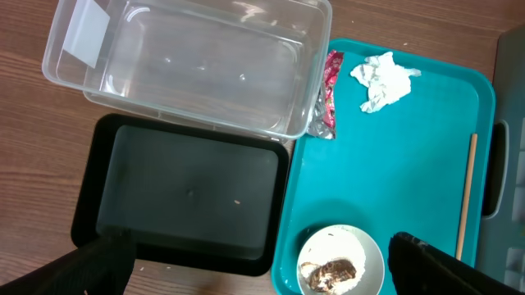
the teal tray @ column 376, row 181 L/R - Right
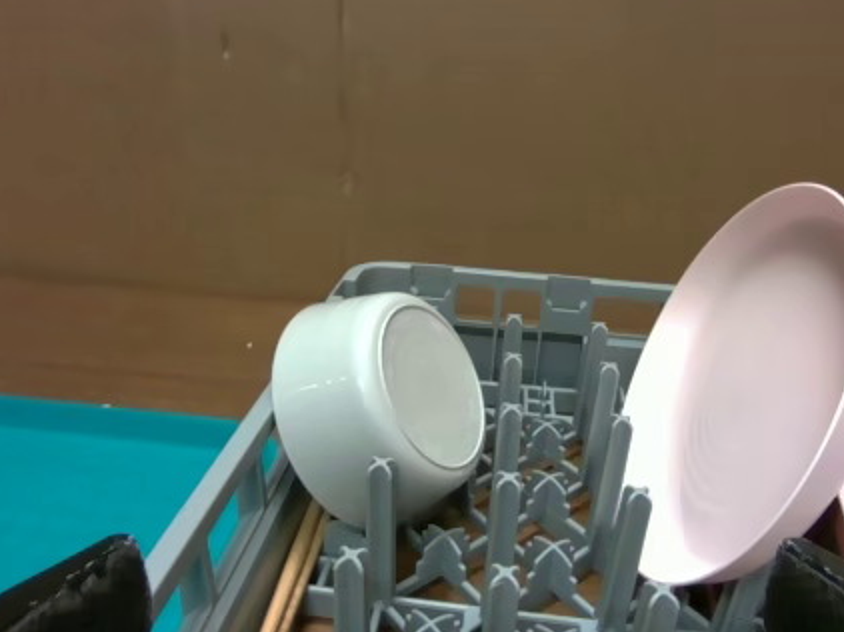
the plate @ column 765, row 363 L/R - Right
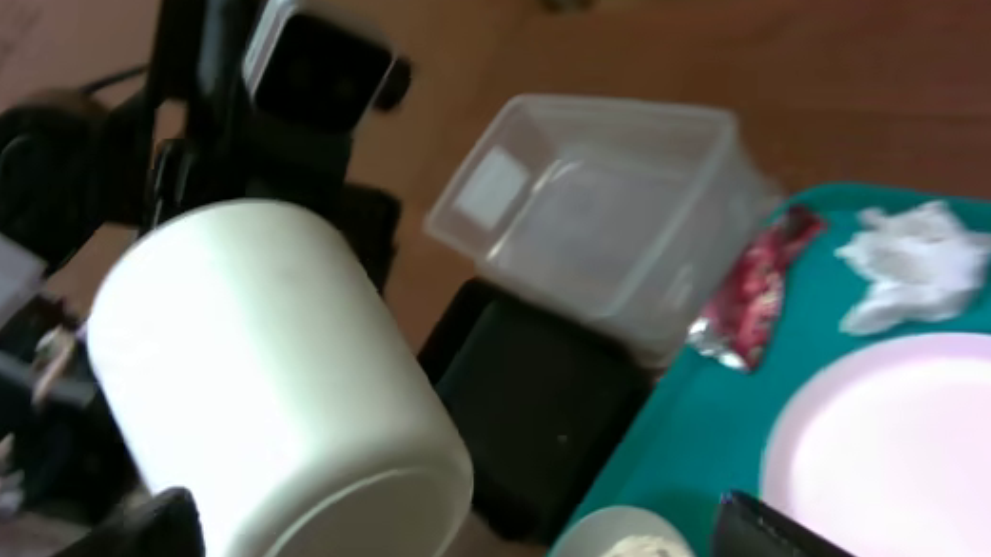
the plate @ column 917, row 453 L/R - Right
